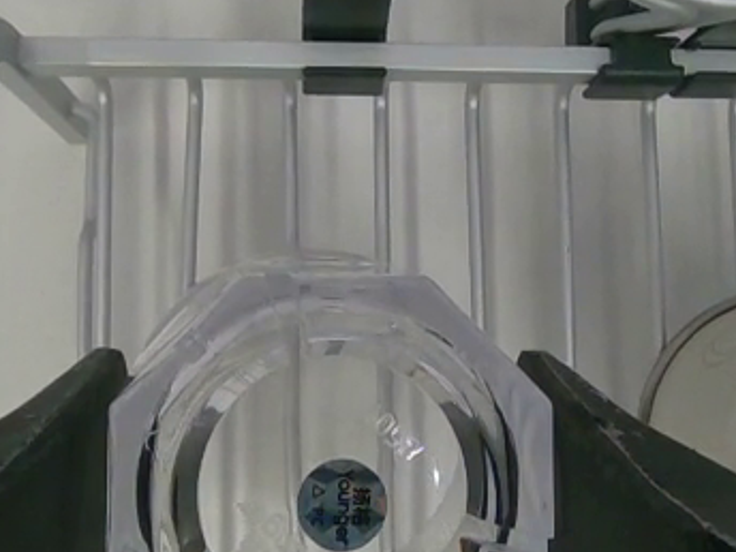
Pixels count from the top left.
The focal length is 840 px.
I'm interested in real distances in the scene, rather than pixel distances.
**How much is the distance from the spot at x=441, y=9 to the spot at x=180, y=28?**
Around 8.2cm.

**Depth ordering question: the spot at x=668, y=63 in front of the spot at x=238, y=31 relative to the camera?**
Yes.

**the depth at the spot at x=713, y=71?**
Around 19.4cm.

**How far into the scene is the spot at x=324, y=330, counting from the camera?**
Around 11.6cm.

